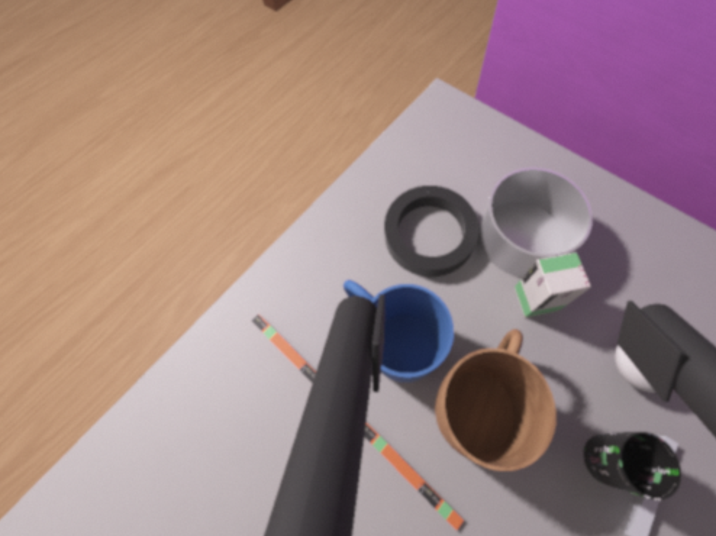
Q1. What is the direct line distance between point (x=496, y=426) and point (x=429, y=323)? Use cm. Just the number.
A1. 11.4

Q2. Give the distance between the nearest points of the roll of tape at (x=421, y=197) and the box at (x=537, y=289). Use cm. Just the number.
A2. 5.9

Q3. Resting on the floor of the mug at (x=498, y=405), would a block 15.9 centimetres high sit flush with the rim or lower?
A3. Nope

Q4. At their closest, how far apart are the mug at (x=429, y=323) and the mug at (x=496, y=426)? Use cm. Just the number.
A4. 1.0

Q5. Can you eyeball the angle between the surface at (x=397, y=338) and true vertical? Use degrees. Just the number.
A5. 90

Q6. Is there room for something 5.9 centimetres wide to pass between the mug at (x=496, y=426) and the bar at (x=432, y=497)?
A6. Nope

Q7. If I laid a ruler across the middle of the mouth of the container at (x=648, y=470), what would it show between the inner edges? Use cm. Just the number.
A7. 4.4

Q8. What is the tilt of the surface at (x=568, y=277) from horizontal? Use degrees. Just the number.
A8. 0

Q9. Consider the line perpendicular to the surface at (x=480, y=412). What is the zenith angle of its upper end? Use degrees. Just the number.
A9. 0

